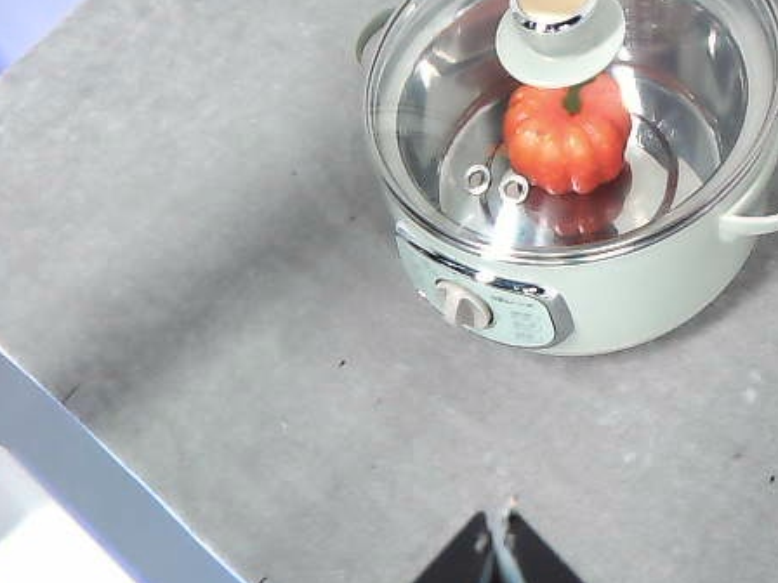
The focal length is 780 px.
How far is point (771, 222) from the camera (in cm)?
41.1
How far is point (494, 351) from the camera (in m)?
0.545
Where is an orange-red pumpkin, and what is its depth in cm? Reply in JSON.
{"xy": [567, 136], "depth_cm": 47.3}
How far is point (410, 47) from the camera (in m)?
0.496
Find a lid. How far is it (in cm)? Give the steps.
Position in the image: (563, 73)
Edge pixels: (367, 114), (775, 114)
Size in pixels = 775 - 367 = 408 px
True size ~ 23.4 cm
Depth = focal length * true size / size in pixels = 780 * 23.4 / 408 = 44.7 cm
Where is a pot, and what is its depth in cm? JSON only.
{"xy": [622, 307], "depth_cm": 45.0}
